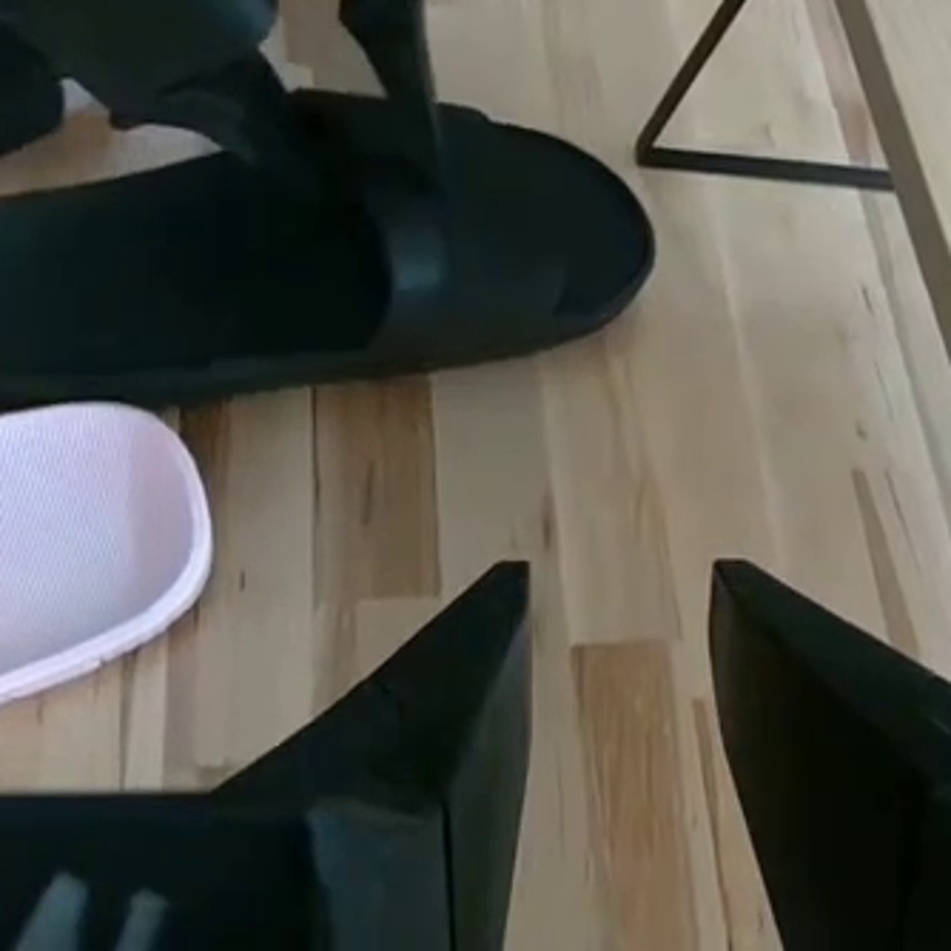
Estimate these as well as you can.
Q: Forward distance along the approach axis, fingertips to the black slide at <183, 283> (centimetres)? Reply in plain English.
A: The approach-axis offset between the TCP and the black slide at <183, 283> is 20.6cm.
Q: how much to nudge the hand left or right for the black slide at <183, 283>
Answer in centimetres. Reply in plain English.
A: The sideways correction needed to align the end effector with the black slide at <183, 283> is 13.2cm to the left.
